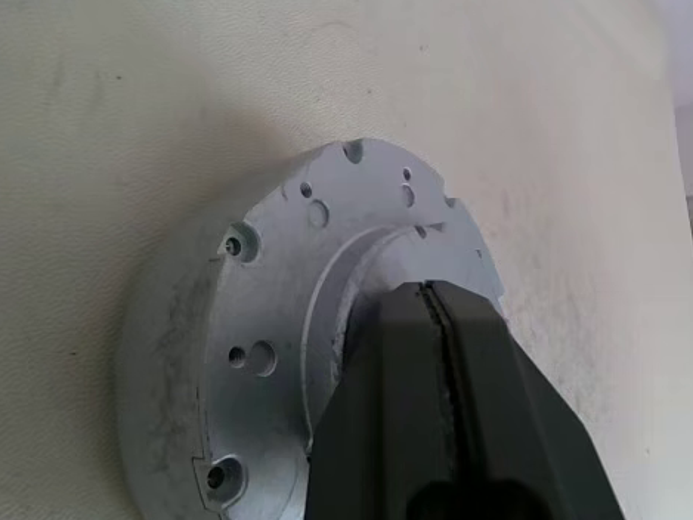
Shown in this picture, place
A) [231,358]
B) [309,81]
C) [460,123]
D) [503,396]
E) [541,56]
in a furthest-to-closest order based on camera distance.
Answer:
[541,56], [460,123], [309,81], [231,358], [503,396]

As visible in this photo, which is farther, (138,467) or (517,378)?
(138,467)

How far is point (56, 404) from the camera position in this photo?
0.322ft

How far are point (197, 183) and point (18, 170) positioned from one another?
36 millimetres

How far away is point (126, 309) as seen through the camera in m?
0.109

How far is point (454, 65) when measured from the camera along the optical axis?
22.0cm

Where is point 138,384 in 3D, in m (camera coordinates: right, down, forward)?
(-0.034, 0.020, 0.096)

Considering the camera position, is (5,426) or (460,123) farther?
(460,123)

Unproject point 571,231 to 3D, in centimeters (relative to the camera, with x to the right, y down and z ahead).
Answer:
(11.5, -1.5, 29.5)

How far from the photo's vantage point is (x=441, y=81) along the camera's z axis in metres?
0.211

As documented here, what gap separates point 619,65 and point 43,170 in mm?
423

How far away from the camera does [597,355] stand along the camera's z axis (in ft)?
0.988

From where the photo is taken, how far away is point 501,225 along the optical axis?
9.27 inches

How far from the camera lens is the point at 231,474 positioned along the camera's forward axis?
0.280 ft

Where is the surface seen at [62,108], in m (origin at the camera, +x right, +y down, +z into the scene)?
(-0.051, -0.027, 0.105)

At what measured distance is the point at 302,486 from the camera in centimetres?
9.2

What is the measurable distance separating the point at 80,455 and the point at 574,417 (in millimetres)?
80

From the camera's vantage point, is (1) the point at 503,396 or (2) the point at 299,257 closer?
(1) the point at 503,396

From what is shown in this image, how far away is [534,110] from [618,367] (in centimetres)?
15.4

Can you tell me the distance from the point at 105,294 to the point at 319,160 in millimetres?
46

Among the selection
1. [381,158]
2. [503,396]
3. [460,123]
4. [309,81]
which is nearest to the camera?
[503,396]

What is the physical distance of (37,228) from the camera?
0.324 feet

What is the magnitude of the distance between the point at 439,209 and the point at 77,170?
0.075m
